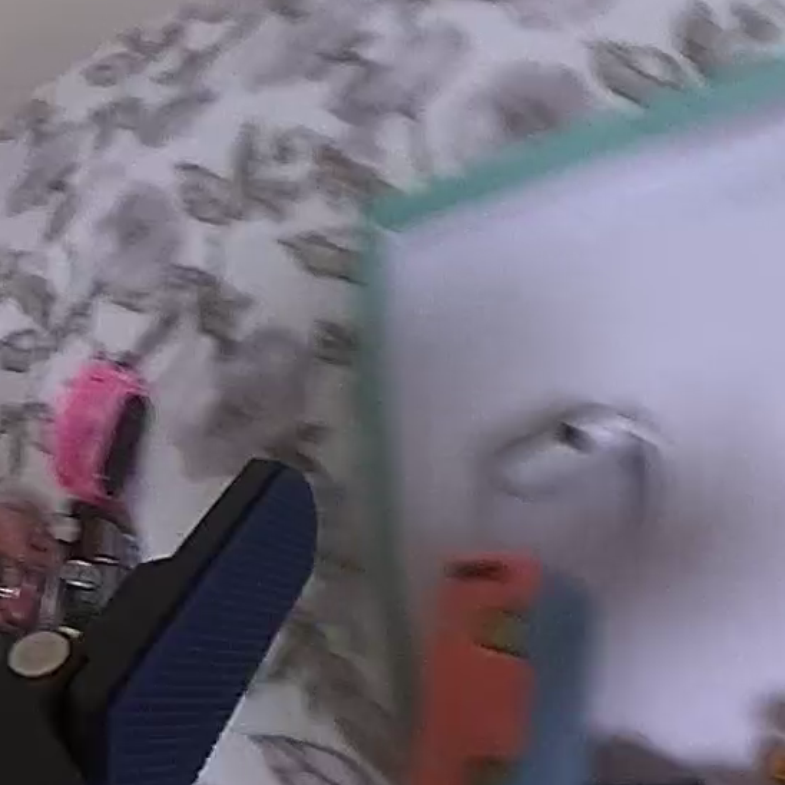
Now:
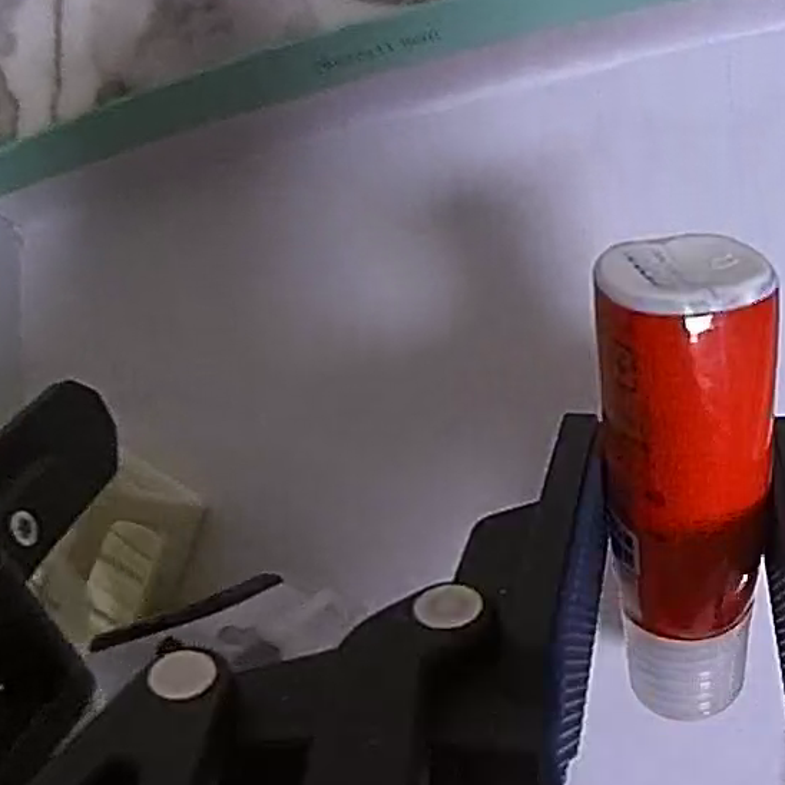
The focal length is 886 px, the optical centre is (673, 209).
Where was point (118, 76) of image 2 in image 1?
[477, 165]
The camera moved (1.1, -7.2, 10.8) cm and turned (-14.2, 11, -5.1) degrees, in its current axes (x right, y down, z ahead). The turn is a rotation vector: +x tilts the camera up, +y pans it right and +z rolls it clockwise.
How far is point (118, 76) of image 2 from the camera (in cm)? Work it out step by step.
In image 1: (477, 165)
Lens distortion: too large to triangulate
Estimated depth ≈ 19.4 cm
